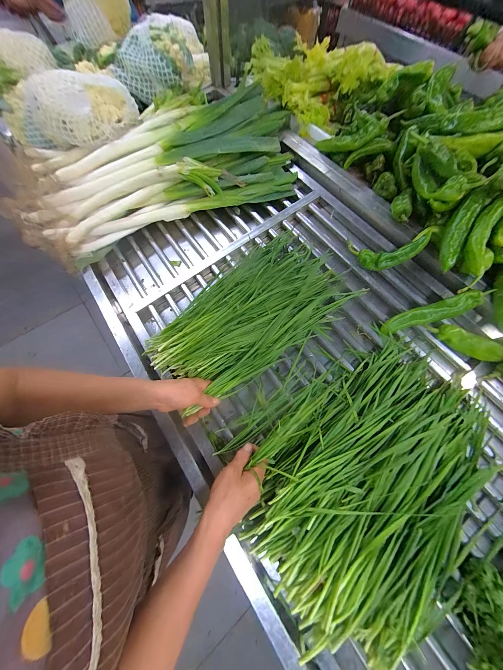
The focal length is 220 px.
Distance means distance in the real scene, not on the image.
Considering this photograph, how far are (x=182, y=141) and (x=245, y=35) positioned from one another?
0.898 metres

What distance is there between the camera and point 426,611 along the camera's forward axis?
32.4cm

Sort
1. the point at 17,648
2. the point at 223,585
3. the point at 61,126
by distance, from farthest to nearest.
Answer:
the point at 223,585 > the point at 61,126 > the point at 17,648

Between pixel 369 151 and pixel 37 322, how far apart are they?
6.922 feet

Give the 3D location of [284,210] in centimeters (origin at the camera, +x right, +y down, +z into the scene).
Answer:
(9.2, -34.7, 60.6)

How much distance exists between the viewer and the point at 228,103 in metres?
0.650

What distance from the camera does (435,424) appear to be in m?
0.373

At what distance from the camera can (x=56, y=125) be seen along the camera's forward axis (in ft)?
1.861

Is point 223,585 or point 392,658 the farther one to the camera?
point 223,585

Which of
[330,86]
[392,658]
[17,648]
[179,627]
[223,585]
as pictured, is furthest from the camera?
[223,585]

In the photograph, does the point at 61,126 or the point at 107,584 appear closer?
the point at 107,584

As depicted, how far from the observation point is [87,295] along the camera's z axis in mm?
1489

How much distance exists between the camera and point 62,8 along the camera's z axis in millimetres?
857

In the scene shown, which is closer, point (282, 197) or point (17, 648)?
point (17, 648)

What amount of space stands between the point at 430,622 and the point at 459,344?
447mm

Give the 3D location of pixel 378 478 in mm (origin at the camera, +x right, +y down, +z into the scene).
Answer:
(200, 227, 345)

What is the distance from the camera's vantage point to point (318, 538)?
32.4 centimetres

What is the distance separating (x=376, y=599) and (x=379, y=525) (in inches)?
4.10

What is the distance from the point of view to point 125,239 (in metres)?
0.633

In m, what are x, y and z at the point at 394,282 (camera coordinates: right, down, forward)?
(0.348, -0.128, 0.529)

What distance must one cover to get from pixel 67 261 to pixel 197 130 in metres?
0.502

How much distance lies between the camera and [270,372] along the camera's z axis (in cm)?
46.4

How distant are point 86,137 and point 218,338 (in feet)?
2.248
